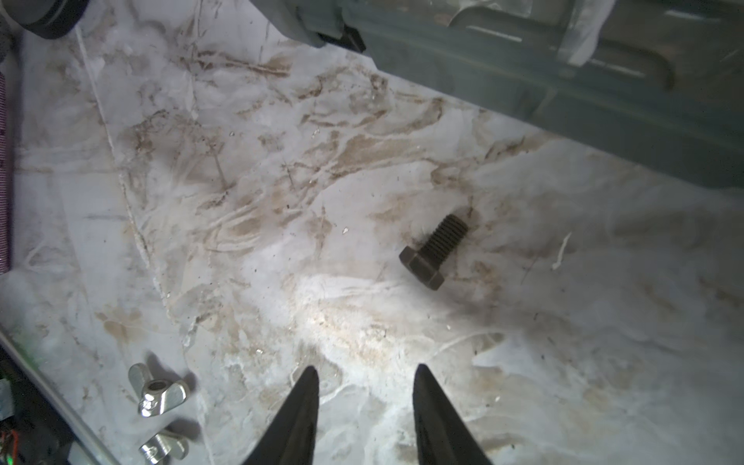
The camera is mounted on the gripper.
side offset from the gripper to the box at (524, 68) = 51 mm to the right
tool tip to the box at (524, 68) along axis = 36 mm
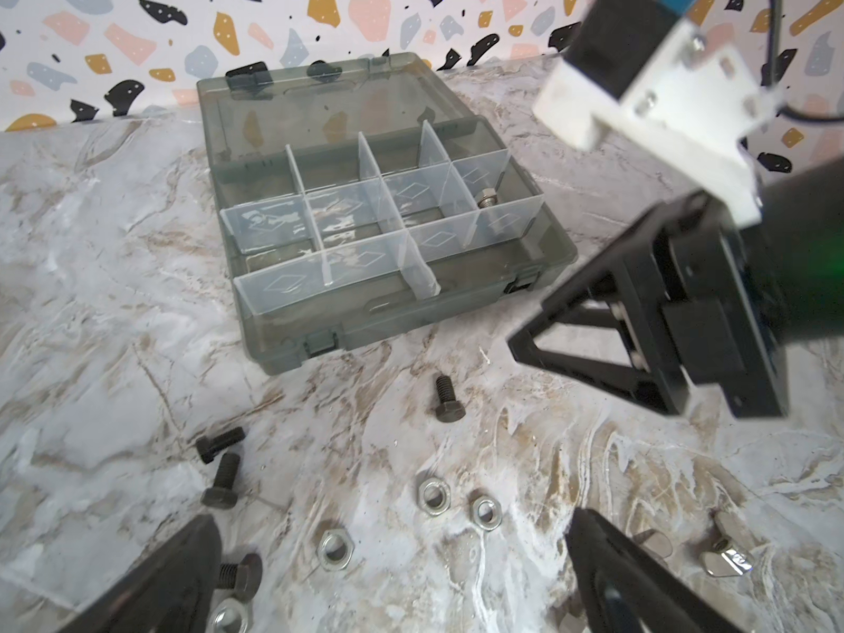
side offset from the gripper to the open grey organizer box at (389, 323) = 6 mm to the left
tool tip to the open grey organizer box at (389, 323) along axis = 200 mm
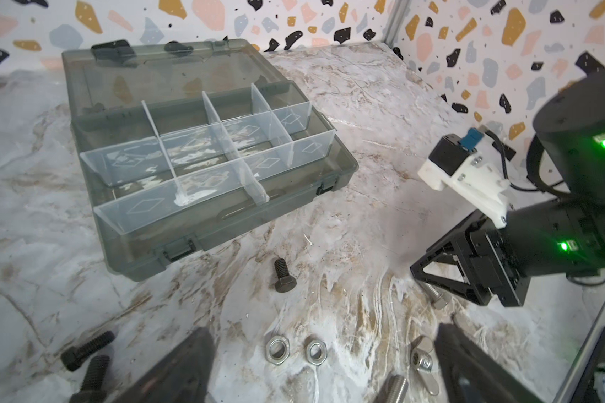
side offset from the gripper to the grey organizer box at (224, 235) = 115 mm to the left
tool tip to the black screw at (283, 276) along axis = 147 mm
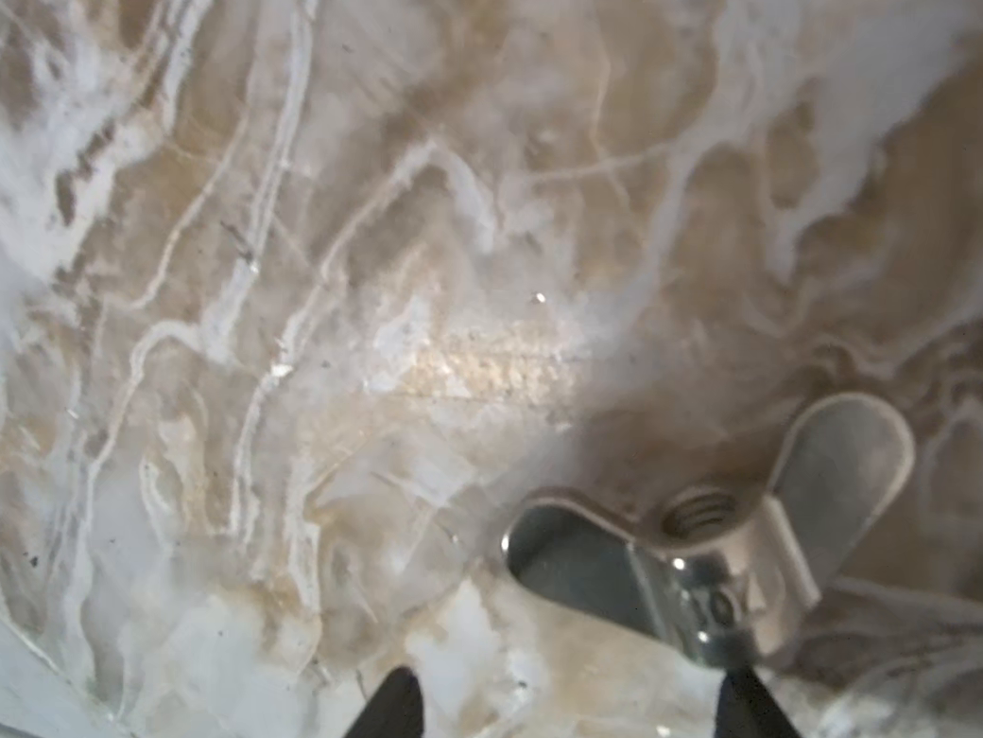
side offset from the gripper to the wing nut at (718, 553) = 18 mm to the right
